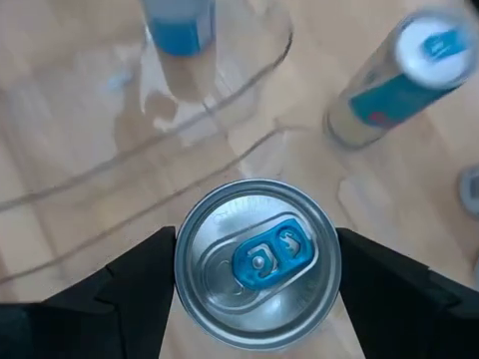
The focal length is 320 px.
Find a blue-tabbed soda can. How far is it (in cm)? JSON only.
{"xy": [181, 19], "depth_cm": 26.3}
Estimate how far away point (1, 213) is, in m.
0.299
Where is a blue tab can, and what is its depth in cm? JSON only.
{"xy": [422, 63], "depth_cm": 18.6}
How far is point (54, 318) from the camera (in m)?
0.040
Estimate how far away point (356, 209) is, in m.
0.302
